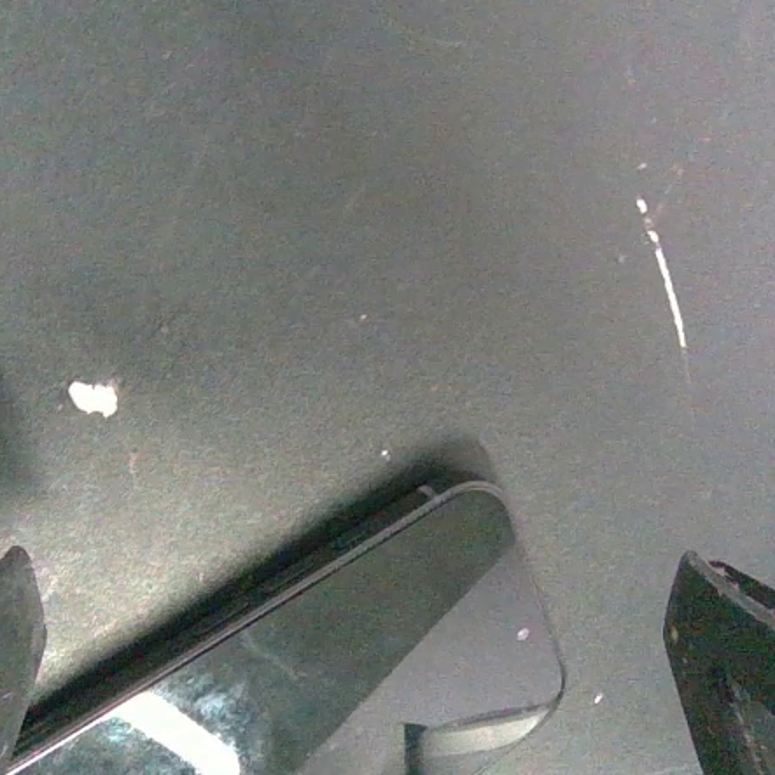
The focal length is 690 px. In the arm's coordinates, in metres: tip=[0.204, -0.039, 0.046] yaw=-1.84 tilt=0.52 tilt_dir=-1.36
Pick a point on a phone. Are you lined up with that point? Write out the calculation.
Phone: pixel (396, 653)
Where the gripper would land: (262, 497)
Offset right in the picture: about 0.028 m
Offset up in the picture: about -0.041 m
Picture right, in the arm's axes = (cos(yaw), sin(yaw)) = (cos(-1.84), sin(-1.84)) = (-0.266, -0.964)
Picture up, in the arm's axes = (-sin(yaw), cos(yaw)) = (0.964, -0.266)
Move = offset right * picture right + offset up * picture up = 0.028 * (-0.266, -0.964) + (-0.041) * (0.964, -0.266) = (-0.047, -0.016) m
New position = tip + move = (0.204, -0.039) + (-0.047, -0.016) = (0.157, -0.055) m
Length of the move = sqrt((-0.047)^2 + (-0.016)^2) = 0.050 m
Lined up (within 0.02 m)? 0.050 >= 0.02, so no
